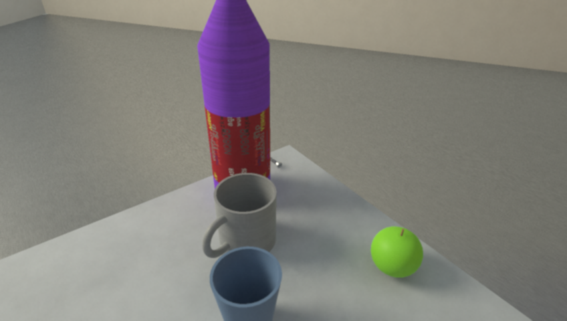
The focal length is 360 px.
Question: Need depth of the mug located at <243, 223> from the camera. Tell me briefly.
Answer: Roughly 42.2 centimetres.

Question: Check whether the distance from the camera to the cup located at <246, 284> exceeds 20 centimetres.
Answer: Yep.

Question: Is point <87, 314> at a shallower depth than point <120, 241>?
Answer: Yep.

